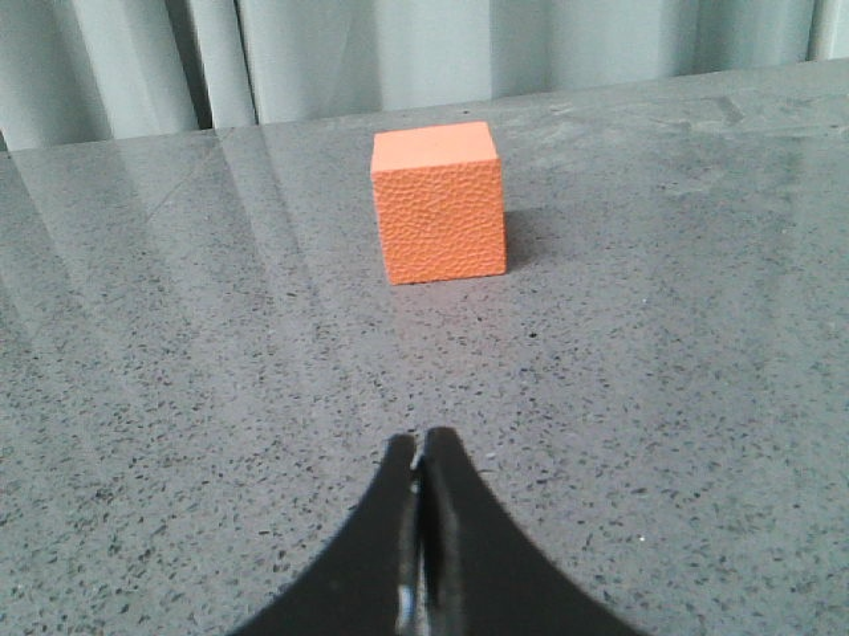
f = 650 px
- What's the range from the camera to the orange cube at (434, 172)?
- Somewhere near 0.294 m.
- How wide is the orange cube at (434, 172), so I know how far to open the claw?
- It measures about 0.058 m.
